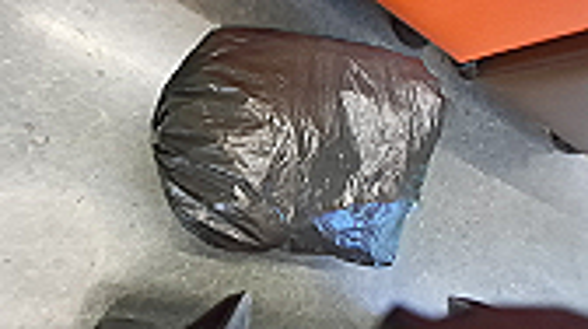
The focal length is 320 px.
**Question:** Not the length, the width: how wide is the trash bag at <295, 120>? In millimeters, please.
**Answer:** I'd put it at 302mm.

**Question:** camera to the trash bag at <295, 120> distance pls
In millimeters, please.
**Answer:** Its depth is about 325mm.

